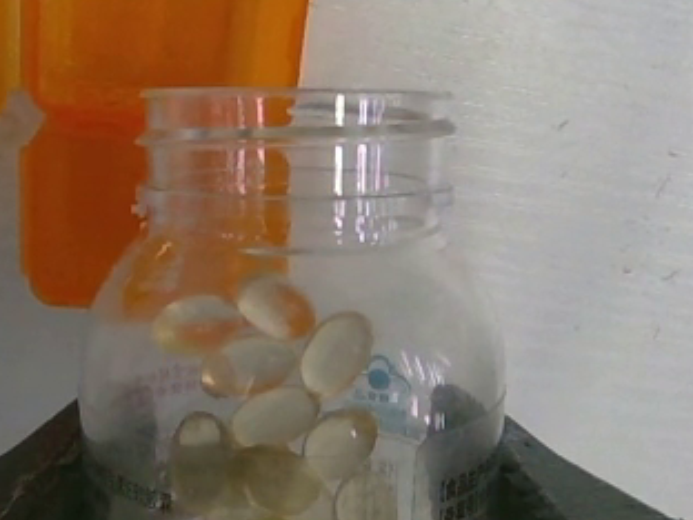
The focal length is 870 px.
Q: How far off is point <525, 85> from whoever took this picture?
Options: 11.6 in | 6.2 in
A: 6.2 in
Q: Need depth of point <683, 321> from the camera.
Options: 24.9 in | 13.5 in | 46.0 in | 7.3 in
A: 7.3 in
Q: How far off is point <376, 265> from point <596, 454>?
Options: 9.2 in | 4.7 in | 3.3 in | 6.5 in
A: 4.7 in
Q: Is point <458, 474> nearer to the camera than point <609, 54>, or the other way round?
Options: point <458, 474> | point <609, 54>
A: point <458, 474>
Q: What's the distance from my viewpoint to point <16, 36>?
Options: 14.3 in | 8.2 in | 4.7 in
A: 4.7 in
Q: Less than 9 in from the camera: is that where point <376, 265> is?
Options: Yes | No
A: Yes
